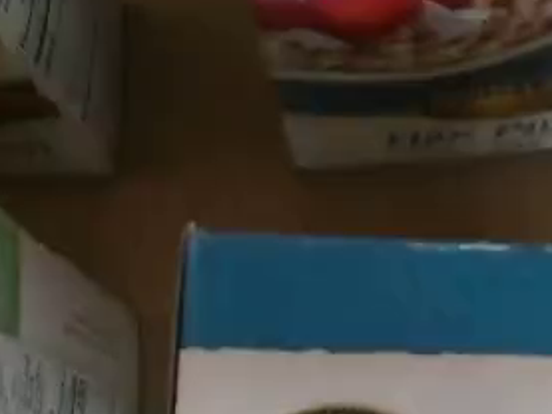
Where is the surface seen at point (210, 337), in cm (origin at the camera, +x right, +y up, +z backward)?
(-1.0, -2.0, -19.0)

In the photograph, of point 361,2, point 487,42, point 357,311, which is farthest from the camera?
point 487,42

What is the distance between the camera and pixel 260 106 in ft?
1.33

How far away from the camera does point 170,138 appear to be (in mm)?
406

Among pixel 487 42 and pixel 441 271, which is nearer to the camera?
pixel 441 271

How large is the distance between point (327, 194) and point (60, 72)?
4.40 inches

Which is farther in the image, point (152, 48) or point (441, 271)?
point (152, 48)

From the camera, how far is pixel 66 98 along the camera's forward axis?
0.33 m

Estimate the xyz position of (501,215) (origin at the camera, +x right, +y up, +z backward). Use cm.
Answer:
(7.5, -0.3, -39.4)

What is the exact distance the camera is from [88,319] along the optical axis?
1.003ft

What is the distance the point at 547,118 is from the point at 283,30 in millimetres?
116

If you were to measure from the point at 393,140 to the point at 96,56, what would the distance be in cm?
9.4

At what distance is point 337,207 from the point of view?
0.40 meters

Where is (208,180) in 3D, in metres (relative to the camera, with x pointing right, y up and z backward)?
(-0.023, 0.009, -0.402)

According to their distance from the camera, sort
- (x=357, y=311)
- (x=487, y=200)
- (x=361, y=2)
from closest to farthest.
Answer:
(x=357, y=311)
(x=361, y=2)
(x=487, y=200)

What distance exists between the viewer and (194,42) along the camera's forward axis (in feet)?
1.35

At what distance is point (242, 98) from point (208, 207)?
0.04 m

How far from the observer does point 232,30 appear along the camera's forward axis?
0.41m

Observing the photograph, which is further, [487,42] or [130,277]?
[130,277]

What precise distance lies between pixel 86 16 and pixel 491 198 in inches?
5.67

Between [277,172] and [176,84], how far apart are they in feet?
0.15

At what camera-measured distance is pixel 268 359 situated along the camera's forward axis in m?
0.19

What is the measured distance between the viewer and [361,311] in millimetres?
189
